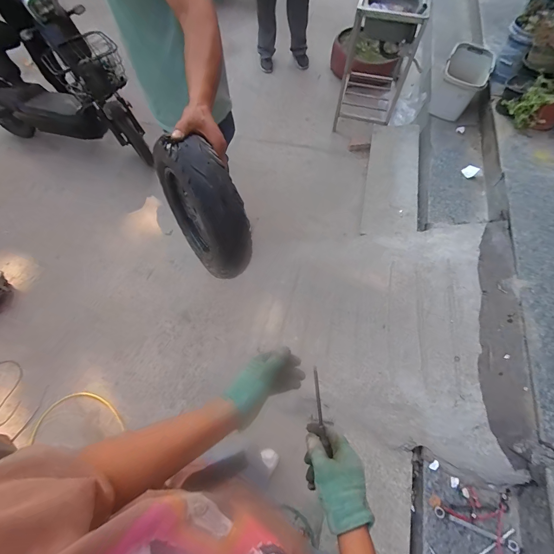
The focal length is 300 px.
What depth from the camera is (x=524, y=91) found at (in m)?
1.44

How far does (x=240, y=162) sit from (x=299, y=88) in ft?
2.77

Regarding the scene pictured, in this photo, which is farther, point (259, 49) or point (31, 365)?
point (259, 49)

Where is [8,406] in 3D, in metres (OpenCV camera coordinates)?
(-1.178, 0.567, 1.296)

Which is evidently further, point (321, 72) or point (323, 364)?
point (321, 72)

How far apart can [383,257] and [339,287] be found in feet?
0.87

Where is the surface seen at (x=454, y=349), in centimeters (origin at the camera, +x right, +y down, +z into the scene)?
(70.5, 28.6, 116.9)

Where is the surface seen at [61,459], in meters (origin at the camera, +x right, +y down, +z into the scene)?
(-0.220, 0.186, 0.302)

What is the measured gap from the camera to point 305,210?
1.81 m

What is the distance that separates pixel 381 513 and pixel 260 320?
0.90 metres

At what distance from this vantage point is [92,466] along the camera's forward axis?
322mm

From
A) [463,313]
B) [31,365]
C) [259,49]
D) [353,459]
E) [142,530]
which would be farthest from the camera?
[259,49]

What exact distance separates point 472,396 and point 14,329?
81.86 inches

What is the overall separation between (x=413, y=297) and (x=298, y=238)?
2.318 ft

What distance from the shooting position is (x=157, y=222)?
175.5cm

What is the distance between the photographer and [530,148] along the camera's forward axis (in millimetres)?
1451

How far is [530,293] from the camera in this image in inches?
45.78

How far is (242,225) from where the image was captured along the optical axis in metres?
0.58

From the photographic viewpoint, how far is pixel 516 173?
1.41m

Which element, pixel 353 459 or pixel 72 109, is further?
pixel 72 109

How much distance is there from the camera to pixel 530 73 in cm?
144.6

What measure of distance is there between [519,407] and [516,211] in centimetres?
83.9

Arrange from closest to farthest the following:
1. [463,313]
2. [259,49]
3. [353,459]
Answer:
[353,459] → [463,313] → [259,49]
